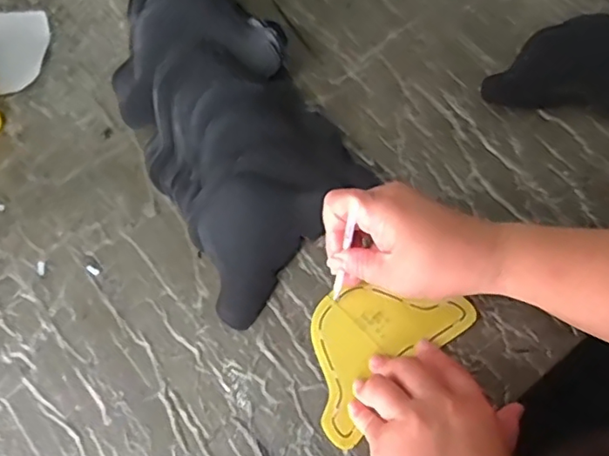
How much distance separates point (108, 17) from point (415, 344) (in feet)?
1.40

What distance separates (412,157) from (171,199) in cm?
20.7

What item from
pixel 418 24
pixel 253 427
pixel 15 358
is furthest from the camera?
pixel 418 24

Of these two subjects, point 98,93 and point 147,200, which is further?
point 98,93

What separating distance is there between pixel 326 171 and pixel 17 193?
0.887 feet

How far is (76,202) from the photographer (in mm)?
522

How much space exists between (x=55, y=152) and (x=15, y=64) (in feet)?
0.33

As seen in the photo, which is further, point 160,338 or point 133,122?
point 133,122

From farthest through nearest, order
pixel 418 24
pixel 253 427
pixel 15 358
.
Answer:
1. pixel 418 24
2. pixel 15 358
3. pixel 253 427

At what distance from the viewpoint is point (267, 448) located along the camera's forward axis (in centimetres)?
42.6

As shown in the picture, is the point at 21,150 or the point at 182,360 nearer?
the point at 182,360

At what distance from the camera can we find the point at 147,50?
20.36 inches

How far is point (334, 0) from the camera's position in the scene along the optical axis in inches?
22.18

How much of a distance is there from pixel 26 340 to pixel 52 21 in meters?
0.31

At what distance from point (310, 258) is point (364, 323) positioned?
69 mm

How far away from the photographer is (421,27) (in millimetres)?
534

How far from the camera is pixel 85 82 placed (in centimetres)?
57.0

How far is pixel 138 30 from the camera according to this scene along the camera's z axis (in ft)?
1.71

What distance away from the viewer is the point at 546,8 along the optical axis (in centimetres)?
52.3

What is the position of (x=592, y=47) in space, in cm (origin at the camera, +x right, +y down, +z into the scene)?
(25.4, -15.9, 49.8)

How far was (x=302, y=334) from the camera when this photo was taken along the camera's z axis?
1.480 ft

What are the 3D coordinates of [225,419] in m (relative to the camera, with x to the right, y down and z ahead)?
(-0.057, 0.140, 0.438)

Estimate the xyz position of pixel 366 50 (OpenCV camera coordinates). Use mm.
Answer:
(58, -163, 538)
